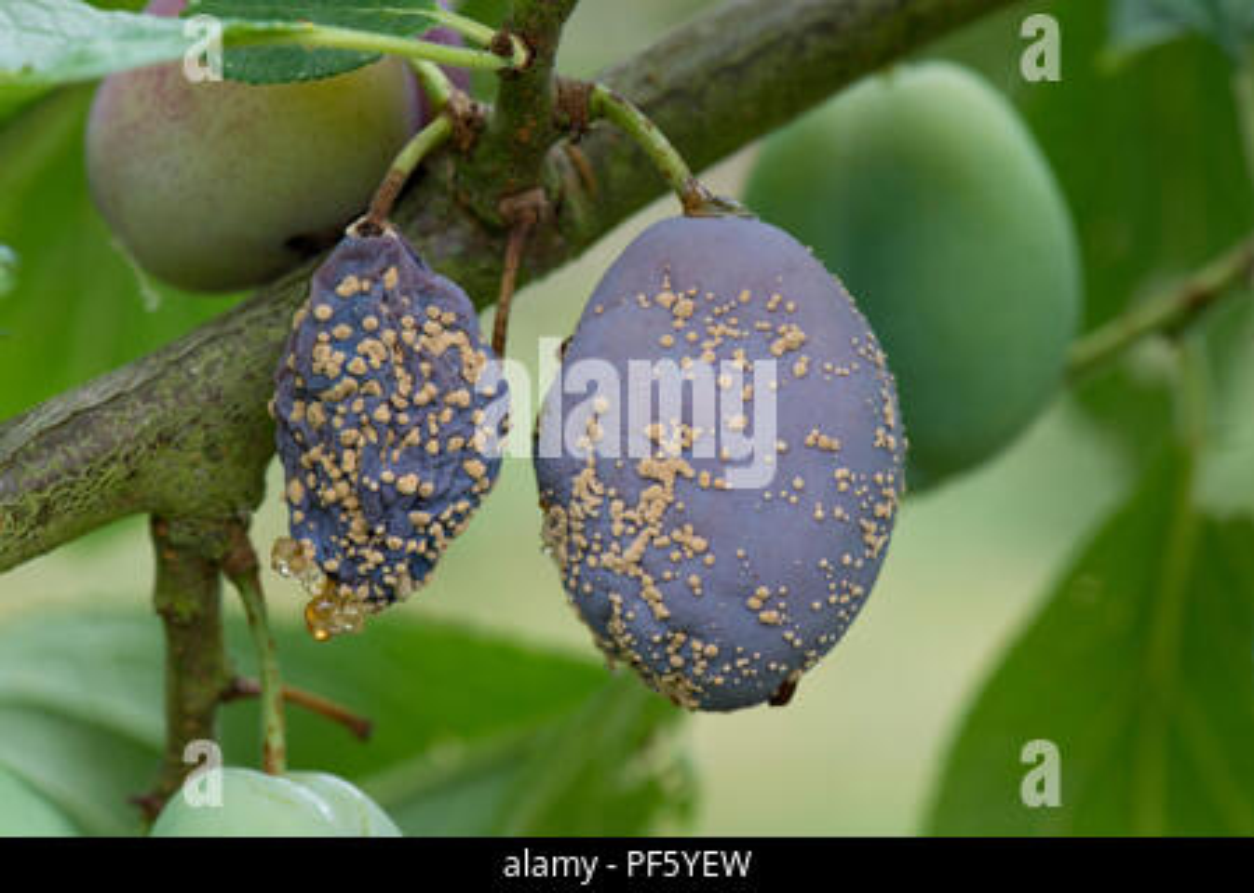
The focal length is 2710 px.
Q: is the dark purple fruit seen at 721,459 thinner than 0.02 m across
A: no
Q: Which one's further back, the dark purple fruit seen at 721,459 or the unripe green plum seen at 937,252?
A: The unripe green plum lies farther out.
